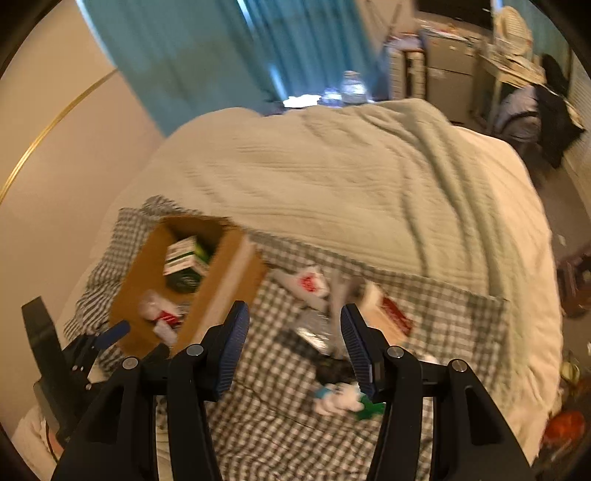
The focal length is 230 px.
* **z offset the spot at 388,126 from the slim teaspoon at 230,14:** not in this picture
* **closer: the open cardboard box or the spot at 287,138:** the open cardboard box
